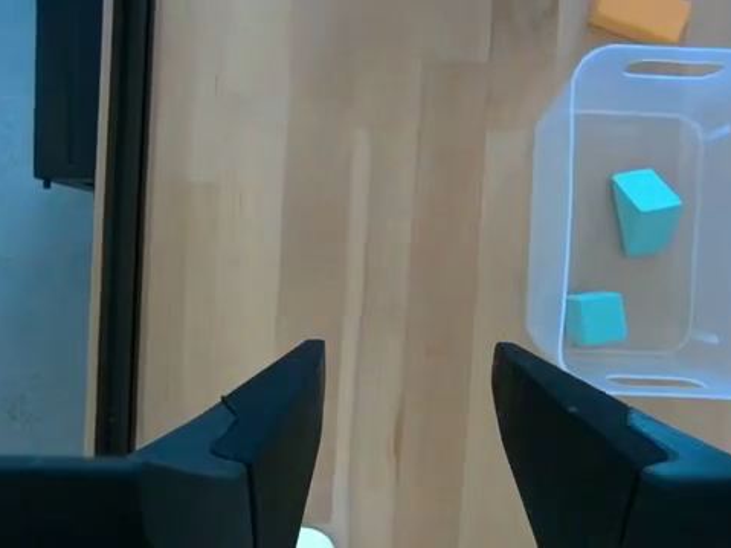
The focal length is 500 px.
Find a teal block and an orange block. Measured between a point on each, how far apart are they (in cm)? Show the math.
Teal block: pixel (647, 202), depth ≈ 32.8 cm
Orange block: pixel (658, 28), depth ≈ 34.2 cm
Difference in the image plane ≈ 12.6 cm
Depth difference = 34.2 - 32.8 = 1.4 cm
Straight-line distance = √(difference in the image plane² + depth difference²) = √(12.6² + 1.4²) = 12.7 cm
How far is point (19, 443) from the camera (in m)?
1.180
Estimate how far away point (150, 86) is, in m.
0.356
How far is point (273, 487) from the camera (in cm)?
6.8
